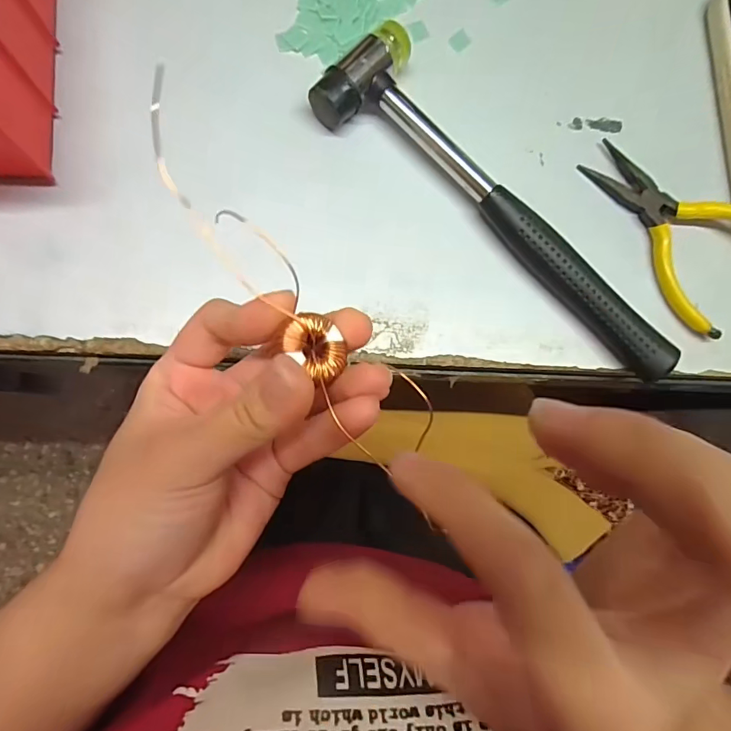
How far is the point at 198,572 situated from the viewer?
157 mm

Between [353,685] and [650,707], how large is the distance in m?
0.121

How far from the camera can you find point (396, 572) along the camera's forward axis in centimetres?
13.0

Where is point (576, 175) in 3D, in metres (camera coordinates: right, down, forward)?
(0.122, -0.110, 0.255)

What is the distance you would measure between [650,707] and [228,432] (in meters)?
0.126

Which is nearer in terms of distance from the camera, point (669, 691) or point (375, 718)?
point (669, 691)

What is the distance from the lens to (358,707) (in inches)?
6.78

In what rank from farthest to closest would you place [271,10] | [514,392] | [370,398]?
[514,392], [271,10], [370,398]

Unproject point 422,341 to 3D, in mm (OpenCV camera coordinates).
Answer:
(30, -13, 235)

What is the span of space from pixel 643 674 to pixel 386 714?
0.384 feet

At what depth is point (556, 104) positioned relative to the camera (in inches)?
10.28

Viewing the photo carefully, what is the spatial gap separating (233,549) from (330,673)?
2.77 inches

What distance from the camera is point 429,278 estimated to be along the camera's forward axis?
0.781 feet

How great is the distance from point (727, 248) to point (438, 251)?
177 mm

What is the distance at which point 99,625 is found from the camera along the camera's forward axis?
14.9cm

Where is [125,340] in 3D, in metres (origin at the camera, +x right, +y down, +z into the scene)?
(-0.119, -0.012, 0.220)

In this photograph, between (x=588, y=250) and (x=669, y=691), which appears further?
(x=588, y=250)

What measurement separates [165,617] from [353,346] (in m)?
0.124

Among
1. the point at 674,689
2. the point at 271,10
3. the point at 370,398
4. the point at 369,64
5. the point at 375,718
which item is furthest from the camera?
the point at 271,10

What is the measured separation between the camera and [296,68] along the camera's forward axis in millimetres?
245

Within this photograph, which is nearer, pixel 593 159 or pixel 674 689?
pixel 674 689

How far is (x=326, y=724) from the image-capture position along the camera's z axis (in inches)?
6.50

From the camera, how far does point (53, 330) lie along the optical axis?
21.5cm
